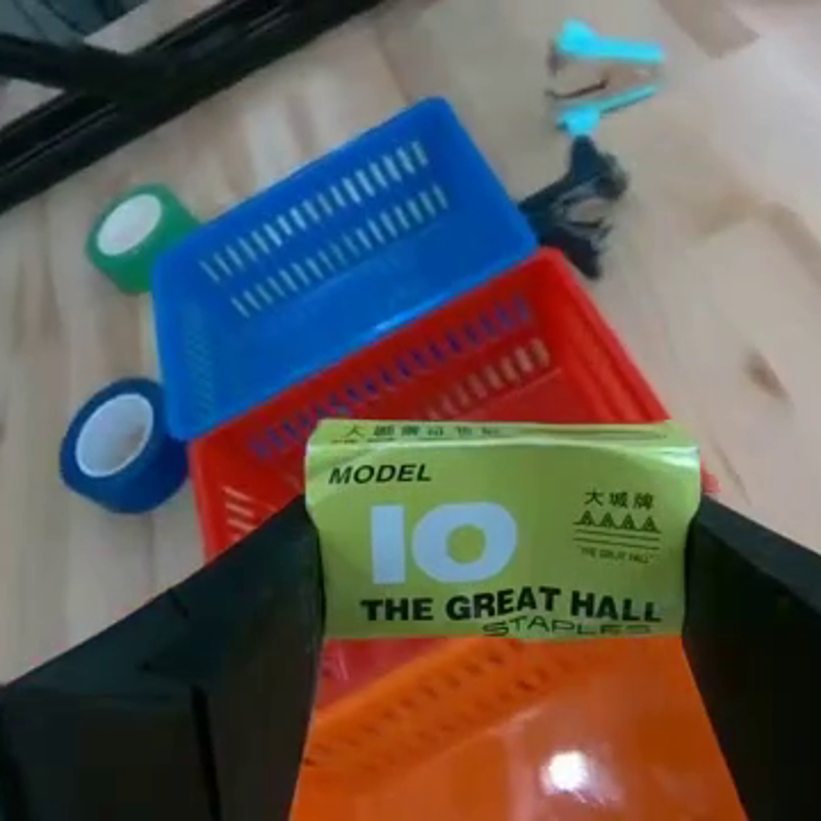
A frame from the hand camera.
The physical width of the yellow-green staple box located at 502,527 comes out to 0.028 m.
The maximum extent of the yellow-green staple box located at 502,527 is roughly 0.048 m.
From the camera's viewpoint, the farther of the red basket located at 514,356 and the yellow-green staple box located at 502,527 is the red basket.
